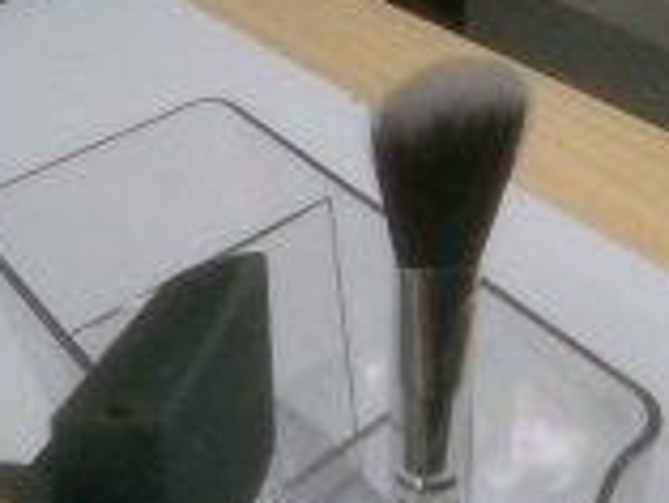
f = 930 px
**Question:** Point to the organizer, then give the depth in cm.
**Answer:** (155, 202), 21.3 centimetres

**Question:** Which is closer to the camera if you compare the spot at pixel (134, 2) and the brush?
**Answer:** the brush

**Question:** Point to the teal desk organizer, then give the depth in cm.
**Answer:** This photo doesn't show any teal desk organizer.

